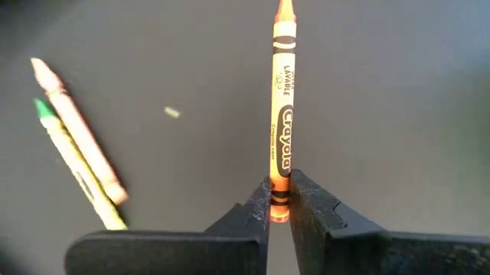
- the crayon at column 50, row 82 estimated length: 97mm
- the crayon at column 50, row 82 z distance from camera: 138mm
